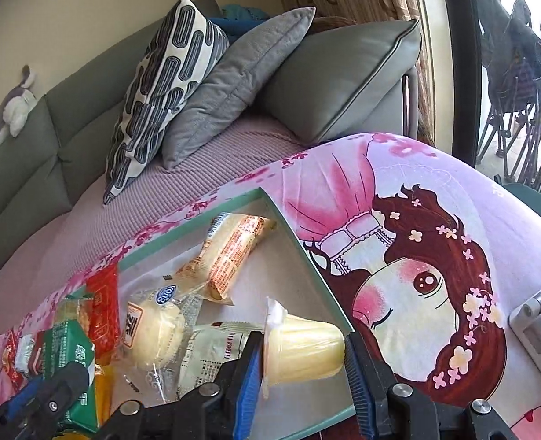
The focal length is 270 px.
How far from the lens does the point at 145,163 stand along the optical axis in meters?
0.495

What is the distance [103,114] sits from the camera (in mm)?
812

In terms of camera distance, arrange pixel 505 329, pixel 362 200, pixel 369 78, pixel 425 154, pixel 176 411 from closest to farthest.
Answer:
pixel 176 411
pixel 505 329
pixel 362 200
pixel 425 154
pixel 369 78

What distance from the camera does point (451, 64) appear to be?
22.81 inches

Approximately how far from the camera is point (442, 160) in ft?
0.920

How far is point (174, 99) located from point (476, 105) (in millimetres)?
830

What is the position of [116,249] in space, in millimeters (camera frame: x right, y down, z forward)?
(-235, 34, 362)

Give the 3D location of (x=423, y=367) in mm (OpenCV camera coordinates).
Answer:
(91, 85, 124)

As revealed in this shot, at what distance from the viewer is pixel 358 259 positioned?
0.678 feet

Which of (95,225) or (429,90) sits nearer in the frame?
(95,225)

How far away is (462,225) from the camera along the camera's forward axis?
0.635 feet

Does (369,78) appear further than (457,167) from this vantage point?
Yes

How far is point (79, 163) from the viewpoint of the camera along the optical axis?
2.645ft

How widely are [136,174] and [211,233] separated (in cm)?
37.1

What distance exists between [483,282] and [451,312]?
41 millimetres

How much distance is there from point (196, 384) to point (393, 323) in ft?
0.448

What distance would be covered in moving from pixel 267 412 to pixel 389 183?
24.4cm

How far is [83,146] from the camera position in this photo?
0.800 meters

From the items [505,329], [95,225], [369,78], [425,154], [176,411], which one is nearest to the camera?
[176,411]

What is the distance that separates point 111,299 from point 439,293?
0.987ft

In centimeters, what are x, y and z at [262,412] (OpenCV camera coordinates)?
(-0.8, 11.7, 13.7)

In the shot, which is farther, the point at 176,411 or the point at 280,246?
the point at 280,246

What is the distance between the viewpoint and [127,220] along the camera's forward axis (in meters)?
0.419
